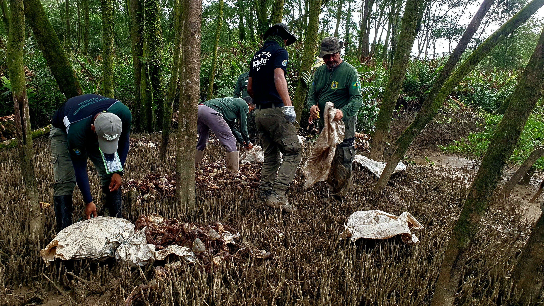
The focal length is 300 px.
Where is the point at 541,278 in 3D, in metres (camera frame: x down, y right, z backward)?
(0.76, 1.64, -1.84)

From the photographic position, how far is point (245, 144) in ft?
16.8

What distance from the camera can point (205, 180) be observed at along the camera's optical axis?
3.90 m

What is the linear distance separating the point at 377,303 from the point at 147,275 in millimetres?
1556

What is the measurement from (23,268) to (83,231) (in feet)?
1.36

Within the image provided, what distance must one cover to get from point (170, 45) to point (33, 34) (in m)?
6.27

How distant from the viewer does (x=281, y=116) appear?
3096 millimetres

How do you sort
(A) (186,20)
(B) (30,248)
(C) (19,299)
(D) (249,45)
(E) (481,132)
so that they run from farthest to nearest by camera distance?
(D) (249,45) → (E) (481,132) → (A) (186,20) → (B) (30,248) → (C) (19,299)

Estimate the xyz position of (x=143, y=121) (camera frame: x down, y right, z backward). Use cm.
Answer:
(-68, -283, -666)

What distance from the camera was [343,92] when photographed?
3260 millimetres

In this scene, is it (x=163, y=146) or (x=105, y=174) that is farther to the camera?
(x=163, y=146)

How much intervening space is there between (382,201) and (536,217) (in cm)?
274

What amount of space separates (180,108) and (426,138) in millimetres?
6626

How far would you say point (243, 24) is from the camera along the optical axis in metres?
17.7

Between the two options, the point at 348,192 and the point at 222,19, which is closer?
the point at 348,192

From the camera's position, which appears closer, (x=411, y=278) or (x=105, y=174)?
(x=411, y=278)

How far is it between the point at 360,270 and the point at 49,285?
215 centimetres

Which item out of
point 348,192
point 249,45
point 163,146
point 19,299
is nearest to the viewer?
point 19,299

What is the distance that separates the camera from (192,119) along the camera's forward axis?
286cm

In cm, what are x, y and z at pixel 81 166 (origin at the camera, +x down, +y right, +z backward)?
(11, -146, -232)

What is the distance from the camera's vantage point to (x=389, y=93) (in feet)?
13.3

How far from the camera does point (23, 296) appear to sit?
1854 millimetres

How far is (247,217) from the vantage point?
115 inches
